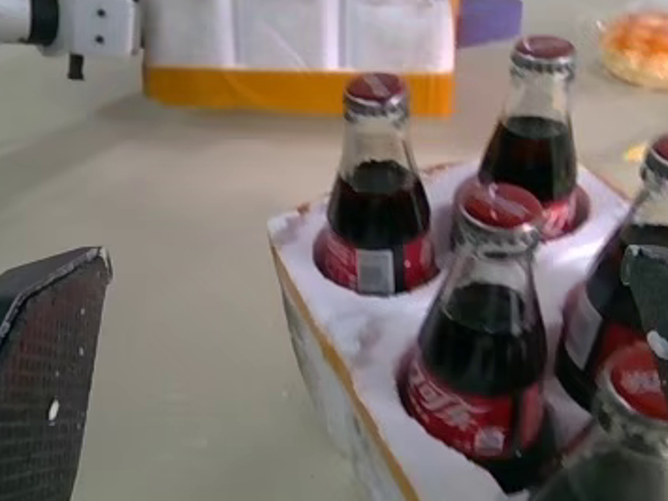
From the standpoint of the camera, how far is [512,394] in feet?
0.894

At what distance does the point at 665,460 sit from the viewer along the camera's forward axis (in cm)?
19.6

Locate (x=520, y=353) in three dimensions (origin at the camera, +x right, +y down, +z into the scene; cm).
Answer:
(6.4, 3.6, 26.7)

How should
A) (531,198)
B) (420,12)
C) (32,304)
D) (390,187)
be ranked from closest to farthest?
1. (32,304)
2. (531,198)
3. (390,187)
4. (420,12)

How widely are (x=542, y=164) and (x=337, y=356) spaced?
0.133 metres

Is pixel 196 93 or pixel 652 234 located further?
pixel 196 93

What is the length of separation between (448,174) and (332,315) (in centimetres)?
11.3

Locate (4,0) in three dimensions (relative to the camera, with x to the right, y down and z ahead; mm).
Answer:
(-233, -177, 502)

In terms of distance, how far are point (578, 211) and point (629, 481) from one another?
7.60 inches

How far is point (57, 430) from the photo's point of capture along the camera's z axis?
0.078m

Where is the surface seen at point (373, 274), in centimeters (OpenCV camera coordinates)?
(1.7, 1.0, 33.7)

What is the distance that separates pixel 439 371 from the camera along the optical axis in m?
0.277

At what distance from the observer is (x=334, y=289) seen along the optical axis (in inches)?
13.48

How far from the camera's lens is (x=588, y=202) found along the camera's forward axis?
1.240 ft

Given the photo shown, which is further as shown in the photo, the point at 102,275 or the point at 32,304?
the point at 102,275

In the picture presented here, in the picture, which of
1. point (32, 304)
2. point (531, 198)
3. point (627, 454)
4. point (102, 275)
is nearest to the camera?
point (32, 304)

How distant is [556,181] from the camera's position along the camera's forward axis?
36.0cm

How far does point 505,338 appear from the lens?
26.4cm

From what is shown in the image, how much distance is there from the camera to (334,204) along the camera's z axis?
34.0 cm

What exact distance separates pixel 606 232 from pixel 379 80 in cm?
13.1

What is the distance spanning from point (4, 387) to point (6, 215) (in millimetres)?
528

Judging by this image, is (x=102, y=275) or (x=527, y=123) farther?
(x=527, y=123)
